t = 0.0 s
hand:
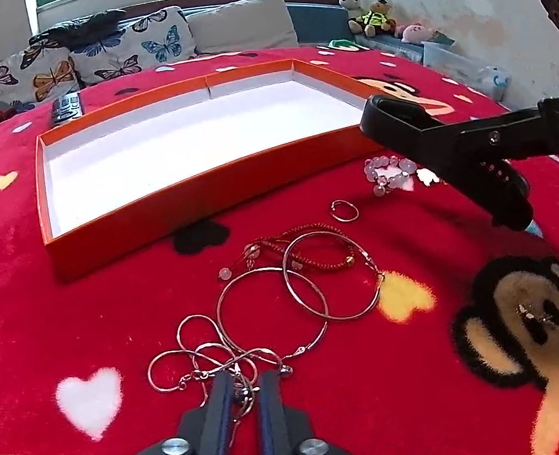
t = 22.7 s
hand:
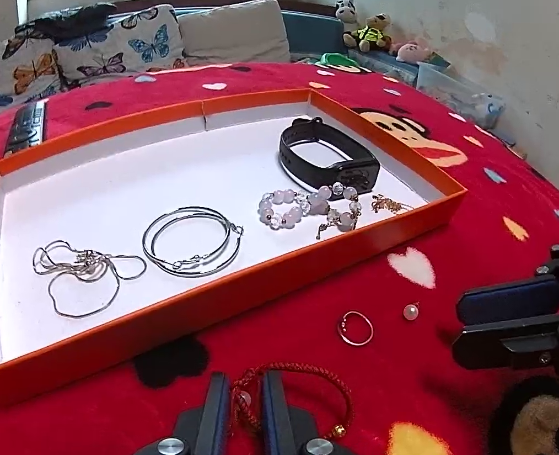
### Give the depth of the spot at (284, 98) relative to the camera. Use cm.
Its depth is about 31.3 cm.

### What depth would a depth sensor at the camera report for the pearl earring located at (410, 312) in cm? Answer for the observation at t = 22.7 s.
The camera is 15.8 cm from the pearl earring located at (410, 312).

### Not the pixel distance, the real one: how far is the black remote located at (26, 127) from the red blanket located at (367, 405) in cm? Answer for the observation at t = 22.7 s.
Looks like 36.7 cm.

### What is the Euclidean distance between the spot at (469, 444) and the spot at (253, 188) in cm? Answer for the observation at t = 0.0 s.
Estimated: 17.3 cm.

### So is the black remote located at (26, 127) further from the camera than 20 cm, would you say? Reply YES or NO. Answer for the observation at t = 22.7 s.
YES

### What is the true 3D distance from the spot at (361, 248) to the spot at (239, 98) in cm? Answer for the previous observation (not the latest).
About 24.1 cm.

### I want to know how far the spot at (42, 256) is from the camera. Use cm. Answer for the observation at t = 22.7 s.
About 16.0 cm.

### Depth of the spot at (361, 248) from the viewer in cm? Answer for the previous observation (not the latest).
The spot at (361, 248) sits about 17.4 cm away.

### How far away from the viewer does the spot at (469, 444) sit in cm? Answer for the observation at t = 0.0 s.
I'd say 9.9 cm.

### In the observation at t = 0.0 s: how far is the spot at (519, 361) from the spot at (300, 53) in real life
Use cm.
Somewhere around 57.6 cm.

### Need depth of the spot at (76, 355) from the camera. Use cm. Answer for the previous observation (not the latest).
12.3 cm or so.

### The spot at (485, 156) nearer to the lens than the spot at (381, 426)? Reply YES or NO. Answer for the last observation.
NO

